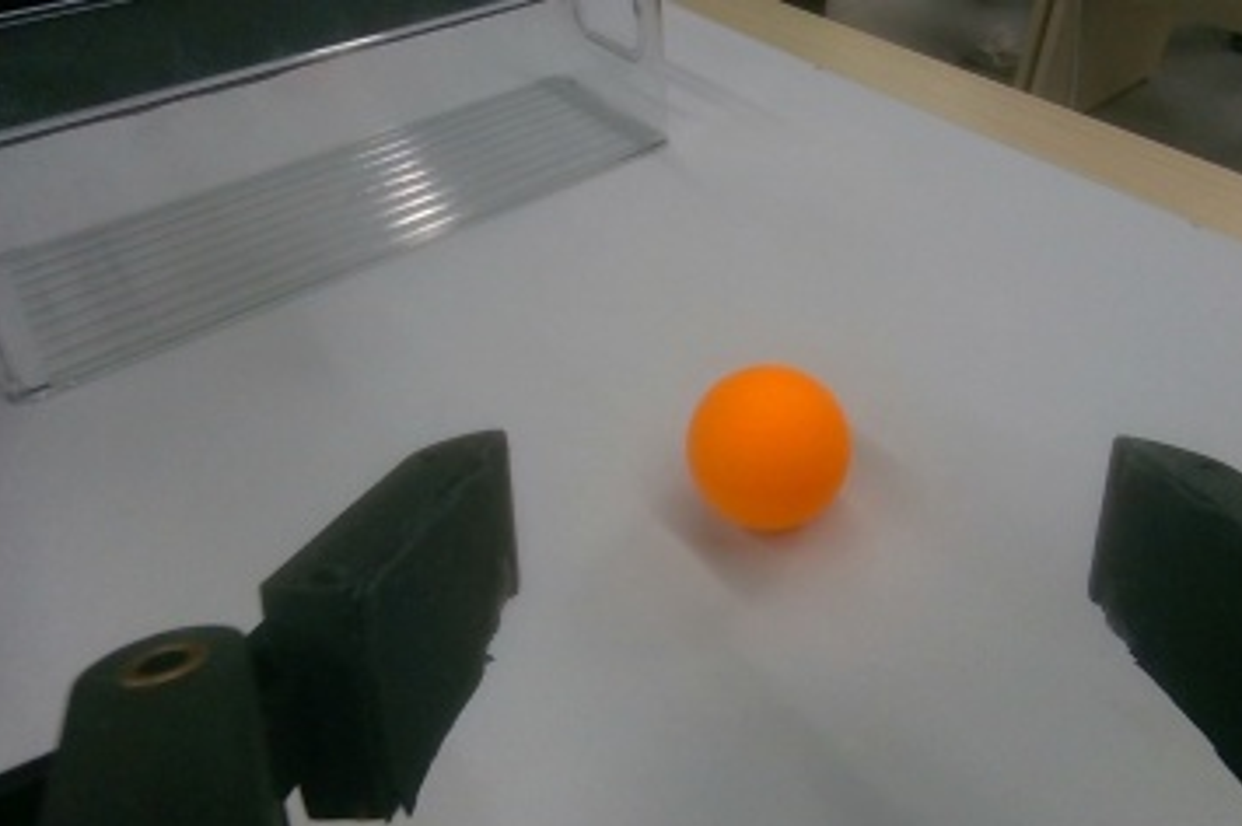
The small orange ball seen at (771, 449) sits 17 cm from the camera.
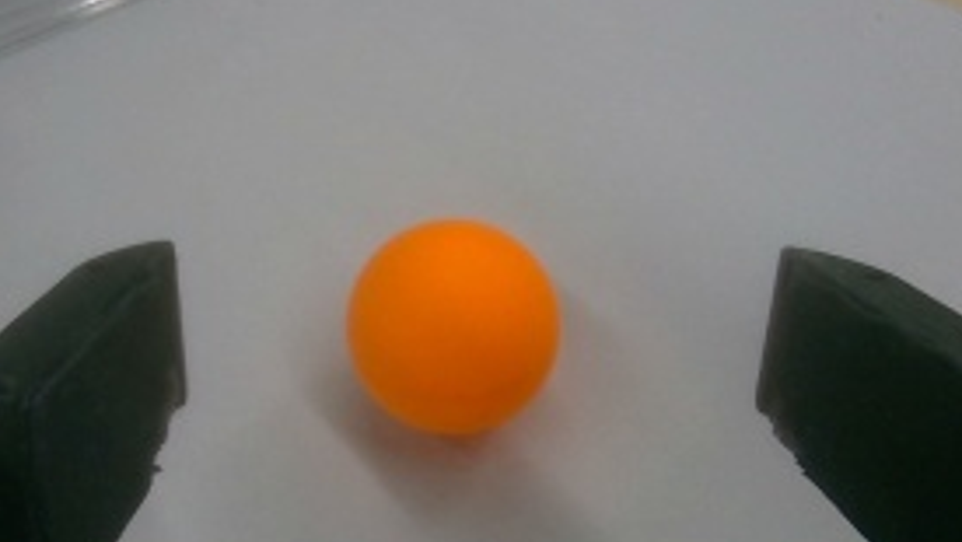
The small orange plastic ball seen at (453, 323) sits 13 cm from the camera.
